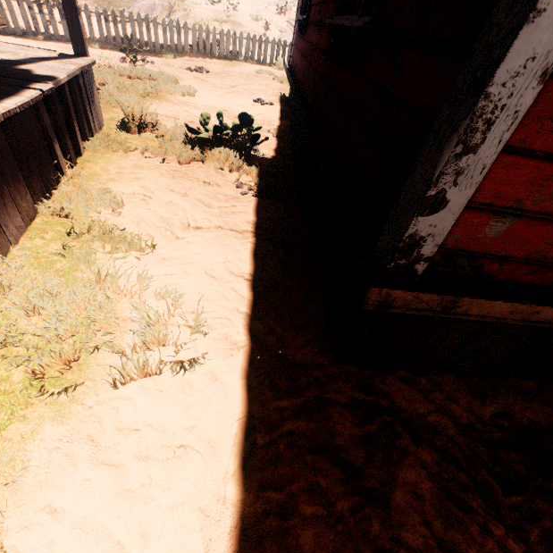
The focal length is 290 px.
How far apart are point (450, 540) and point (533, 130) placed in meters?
1.85

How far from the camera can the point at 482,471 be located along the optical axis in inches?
66.1

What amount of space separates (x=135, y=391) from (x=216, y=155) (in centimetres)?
370

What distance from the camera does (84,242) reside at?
2.44 m

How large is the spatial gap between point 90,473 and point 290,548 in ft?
3.32

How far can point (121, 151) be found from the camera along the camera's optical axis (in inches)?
160

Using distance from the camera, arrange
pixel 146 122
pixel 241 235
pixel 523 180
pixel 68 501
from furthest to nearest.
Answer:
1. pixel 146 122
2. pixel 241 235
3. pixel 68 501
4. pixel 523 180

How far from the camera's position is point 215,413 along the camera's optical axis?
1670 mm

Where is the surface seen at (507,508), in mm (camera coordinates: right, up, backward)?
(1286, -1291, -1568)

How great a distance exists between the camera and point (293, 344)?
6.94ft

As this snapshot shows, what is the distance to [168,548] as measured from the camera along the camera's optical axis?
1.23 metres

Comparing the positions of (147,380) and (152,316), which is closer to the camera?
(147,380)

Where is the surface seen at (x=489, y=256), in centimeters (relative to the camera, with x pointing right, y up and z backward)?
(95, 9, -126)

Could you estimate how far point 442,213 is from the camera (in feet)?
3.59

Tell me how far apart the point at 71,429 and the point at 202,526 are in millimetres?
828

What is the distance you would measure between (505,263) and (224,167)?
382 centimetres

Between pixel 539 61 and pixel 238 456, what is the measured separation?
1963 millimetres

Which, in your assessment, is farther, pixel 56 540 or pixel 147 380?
pixel 147 380

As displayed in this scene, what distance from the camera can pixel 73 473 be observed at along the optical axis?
1372mm

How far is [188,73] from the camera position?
892cm

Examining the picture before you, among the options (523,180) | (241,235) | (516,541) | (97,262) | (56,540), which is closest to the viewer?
(523,180)

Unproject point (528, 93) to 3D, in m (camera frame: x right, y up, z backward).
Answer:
(0.74, 0.53, -0.83)

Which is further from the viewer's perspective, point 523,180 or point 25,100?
point 25,100
